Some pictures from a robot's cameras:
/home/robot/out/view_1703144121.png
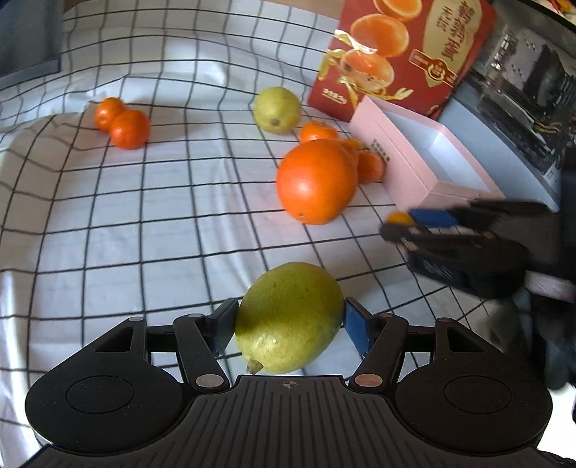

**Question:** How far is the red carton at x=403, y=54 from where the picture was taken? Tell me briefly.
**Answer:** Estimated at 0.313 m.

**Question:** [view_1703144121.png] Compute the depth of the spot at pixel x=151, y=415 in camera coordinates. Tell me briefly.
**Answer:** About 0.044 m from the camera.

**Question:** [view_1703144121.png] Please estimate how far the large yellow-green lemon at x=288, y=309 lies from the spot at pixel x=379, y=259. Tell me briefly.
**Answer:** That's roughly 0.155 m.

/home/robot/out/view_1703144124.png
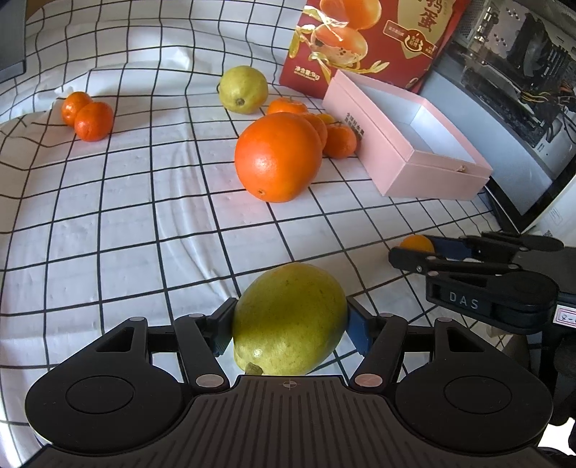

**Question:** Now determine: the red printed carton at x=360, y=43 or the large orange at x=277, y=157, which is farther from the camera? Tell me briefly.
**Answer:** The more distant is the red printed carton.

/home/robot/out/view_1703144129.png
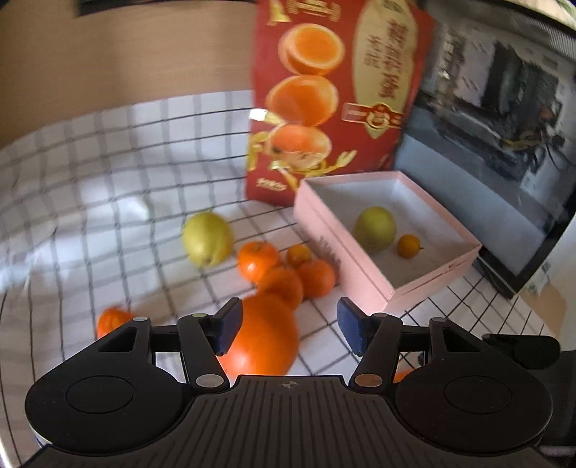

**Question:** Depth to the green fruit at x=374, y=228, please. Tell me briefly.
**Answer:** About 0.327 m from the camera.

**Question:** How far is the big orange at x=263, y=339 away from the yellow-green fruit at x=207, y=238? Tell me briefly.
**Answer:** About 0.132 m.

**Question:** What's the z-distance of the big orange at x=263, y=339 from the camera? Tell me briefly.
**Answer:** 0.184 m or so.

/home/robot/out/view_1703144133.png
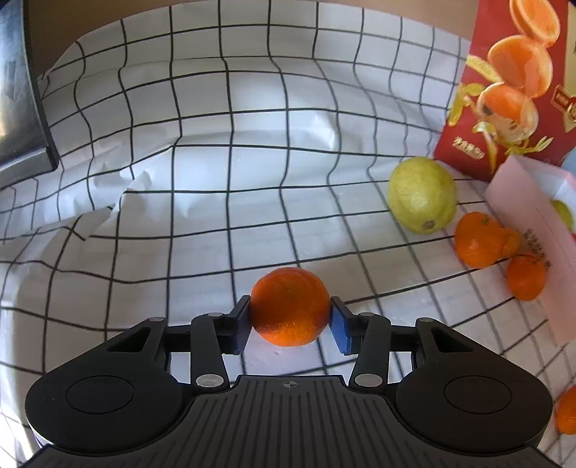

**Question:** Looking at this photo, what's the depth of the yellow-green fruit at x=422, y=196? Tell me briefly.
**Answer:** Approximately 0.178 m.

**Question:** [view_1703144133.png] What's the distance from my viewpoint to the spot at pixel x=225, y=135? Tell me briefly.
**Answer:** The depth is 0.209 m.

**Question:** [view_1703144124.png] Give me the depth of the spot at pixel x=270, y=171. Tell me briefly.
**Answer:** I'd say 0.187 m.

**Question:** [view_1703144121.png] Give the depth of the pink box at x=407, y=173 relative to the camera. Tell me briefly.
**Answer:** It's about 0.281 m away.

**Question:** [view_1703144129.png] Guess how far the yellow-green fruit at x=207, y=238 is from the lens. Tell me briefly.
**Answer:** Maybe 0.273 m.

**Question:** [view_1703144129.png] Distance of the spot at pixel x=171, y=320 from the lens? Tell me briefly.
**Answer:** I'd say 0.248 m.

